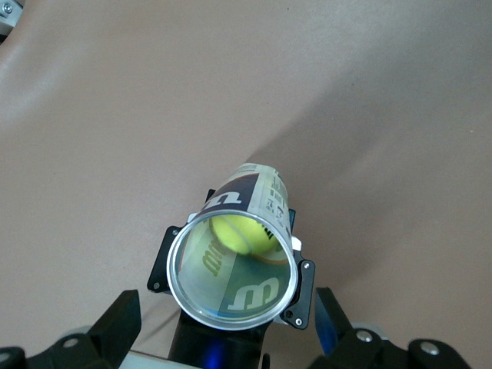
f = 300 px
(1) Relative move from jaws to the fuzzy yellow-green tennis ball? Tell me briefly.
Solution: 0.4 cm to the right, 1.6 cm up and 6.9 cm forward to get there.
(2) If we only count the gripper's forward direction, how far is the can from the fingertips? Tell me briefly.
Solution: Roughly 4.3 cm.
